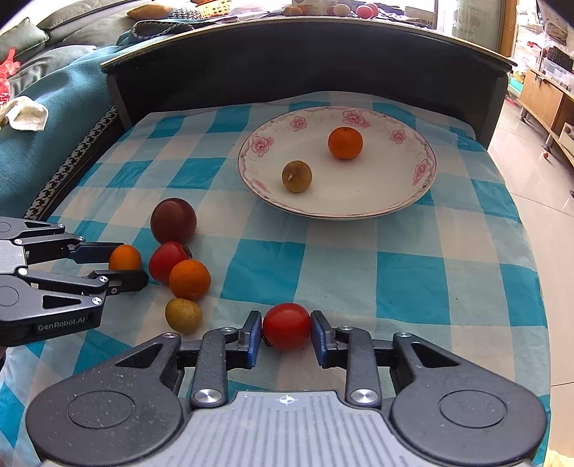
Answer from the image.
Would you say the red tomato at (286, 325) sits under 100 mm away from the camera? no
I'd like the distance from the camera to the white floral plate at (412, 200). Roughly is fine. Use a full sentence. The range from the camera to the white floral plate at (412, 200) is 181 mm.
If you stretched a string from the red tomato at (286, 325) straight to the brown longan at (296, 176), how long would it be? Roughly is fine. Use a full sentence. A straight line from the red tomato at (286, 325) to the brown longan at (296, 176) would be 138 mm long.
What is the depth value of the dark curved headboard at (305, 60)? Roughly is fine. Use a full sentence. From where the picture was taken, the dark curved headboard at (305, 60) is about 303 mm away.
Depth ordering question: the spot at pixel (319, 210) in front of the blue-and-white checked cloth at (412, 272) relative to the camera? no
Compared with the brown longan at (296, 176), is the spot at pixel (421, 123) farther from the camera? yes
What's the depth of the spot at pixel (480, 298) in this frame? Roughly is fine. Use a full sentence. The depth of the spot at pixel (480, 298) is 159 mm.
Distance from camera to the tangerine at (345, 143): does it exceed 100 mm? yes
